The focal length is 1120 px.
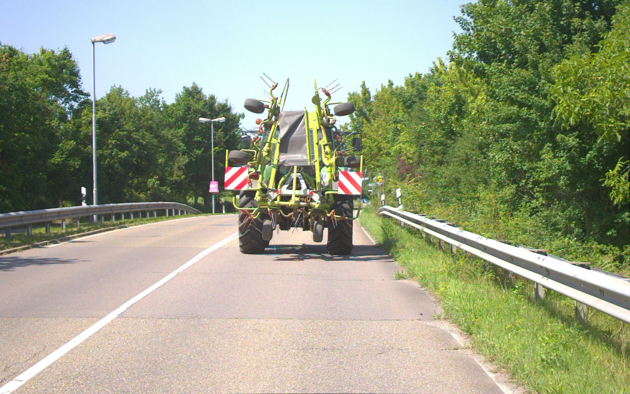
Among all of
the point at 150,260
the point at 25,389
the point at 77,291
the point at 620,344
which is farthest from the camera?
the point at 150,260

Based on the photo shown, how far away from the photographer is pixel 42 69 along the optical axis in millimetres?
44819

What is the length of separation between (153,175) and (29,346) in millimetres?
67910

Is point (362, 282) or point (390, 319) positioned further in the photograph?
point (362, 282)

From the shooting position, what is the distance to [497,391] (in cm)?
828

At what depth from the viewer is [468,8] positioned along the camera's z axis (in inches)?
884

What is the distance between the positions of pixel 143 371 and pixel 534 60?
1160 centimetres

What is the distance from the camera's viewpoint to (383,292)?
15.5 m

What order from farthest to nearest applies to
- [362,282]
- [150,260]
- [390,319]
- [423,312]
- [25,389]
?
[150,260]
[362,282]
[423,312]
[390,319]
[25,389]

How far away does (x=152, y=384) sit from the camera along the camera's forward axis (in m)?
8.37

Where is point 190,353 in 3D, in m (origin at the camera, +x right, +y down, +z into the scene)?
(-1.08, 1.40, 9.86)

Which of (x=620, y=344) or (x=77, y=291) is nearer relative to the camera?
(x=620, y=344)

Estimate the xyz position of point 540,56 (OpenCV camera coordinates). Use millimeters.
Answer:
(3747, -2231, 18464)

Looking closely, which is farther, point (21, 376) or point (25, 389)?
point (21, 376)

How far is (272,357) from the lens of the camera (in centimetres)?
978

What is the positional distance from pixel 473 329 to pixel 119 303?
4.78 meters

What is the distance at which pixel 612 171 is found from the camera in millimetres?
18729

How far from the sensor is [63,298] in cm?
1427

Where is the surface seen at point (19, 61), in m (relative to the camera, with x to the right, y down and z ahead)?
(-11.71, -5.20, 44.84)

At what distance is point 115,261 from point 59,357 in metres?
11.2

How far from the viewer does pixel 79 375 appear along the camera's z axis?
866 centimetres

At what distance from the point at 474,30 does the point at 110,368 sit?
1474 centimetres

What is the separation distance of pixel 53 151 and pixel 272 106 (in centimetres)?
2946
